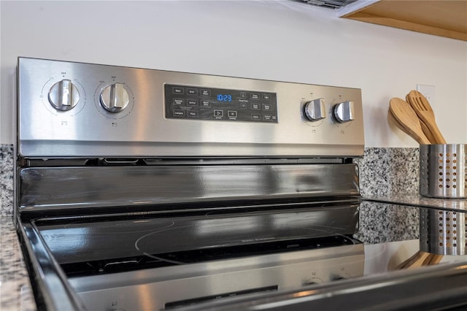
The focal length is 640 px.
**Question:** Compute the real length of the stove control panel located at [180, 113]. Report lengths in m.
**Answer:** 0.74 m.

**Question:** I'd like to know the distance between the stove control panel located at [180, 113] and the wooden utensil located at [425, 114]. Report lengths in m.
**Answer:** 0.79 m.

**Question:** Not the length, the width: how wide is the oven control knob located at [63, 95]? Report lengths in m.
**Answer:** 0.06 m.

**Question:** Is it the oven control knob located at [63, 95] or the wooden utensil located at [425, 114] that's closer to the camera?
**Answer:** The oven control knob.

